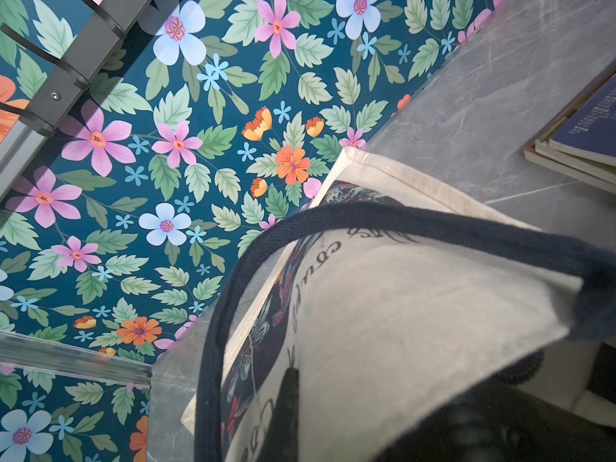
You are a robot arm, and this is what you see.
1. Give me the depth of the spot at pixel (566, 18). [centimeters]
40.9
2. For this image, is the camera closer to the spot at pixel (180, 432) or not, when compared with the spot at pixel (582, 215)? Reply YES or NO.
NO
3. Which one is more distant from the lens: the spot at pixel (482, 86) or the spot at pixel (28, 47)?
spot at pixel (482, 86)
